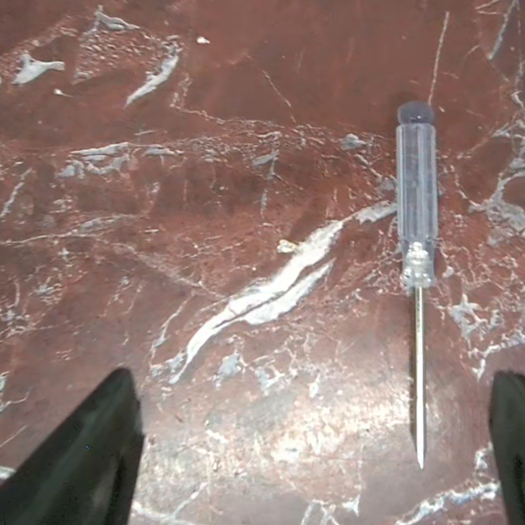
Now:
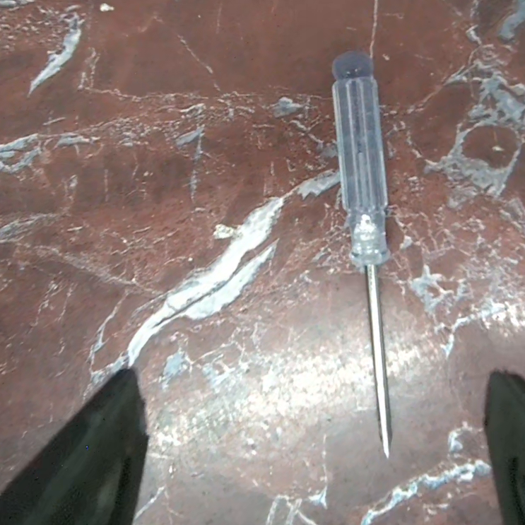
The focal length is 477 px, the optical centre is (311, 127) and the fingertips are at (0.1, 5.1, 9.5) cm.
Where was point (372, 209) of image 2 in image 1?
[425, 238]
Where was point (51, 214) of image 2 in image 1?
[132, 215]
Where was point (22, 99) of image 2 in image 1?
[118, 110]
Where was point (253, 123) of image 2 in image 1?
[322, 153]
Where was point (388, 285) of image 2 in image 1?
[430, 309]
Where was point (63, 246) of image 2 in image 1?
[139, 245]
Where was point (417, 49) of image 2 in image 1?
[468, 105]
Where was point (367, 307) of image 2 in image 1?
[411, 327]
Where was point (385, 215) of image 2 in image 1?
[434, 245]
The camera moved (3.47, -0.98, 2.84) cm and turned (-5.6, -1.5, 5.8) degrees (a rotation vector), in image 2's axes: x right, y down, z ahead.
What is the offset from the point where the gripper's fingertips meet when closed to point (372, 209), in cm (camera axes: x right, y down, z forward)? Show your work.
Same point in image 1: (425, 238)
Lens distortion: small
Without the rotation = (425, 238) rotated by (5.6, 1.5, -5.8) degrees = (444, 178)
Disparity in x = 444 - 372 = 72 px
Pixels from centre = 444 - 311 = 133 px
Depth = (focal length × move right - pixels from centre × move ahead) / disparity = (477 × 3.47 - 133 × 2.84) / 72 = (1655.19 - 377.72) / 72 = 1277.47 / 72 = 17.7 cm
Right of the camera ≈ 2.3 cm
Down from the camera ≈ 2.8 cm
From the fingertips = (right, down, depth) - fingertips = (2.3, 2.8, 17.7) - (0.1, 5.1, 9.5) = (2.2, -2.3, 8.2) cm
Would closing now pinch that exact spot? no
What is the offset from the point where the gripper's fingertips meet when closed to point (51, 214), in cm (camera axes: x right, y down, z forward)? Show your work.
Same point in image 1: (132, 215)
Lens distortion: small
Without the rotation = (132, 215) rotated by (5.6, 1.5, -5.8) degrees = (156, 183)
Disparity in x = 156 - 51 = 105 px
Pixels from centre = 156 - 311 = -155 px
Depth = (focal length × move right - pixels from centre × move ahead) / disparity = (477 × 3.47 - (-155) × 2.84) / 105 = (1655.19 - (-440.2)) / 105 = 2095.39 / 105 = 20.0 cm
Right of the camera ≈ -10.9 cm
Down from the camera ≈ 3.4 cm
From the fingertips = (right, down, depth) - fingertips = (-10.9, 3.4, 20.0) - (0.1, 5.1, 9.5) = (-11.0, -1.7, 10.5) cm
Would closing now pinch that exact spot? no
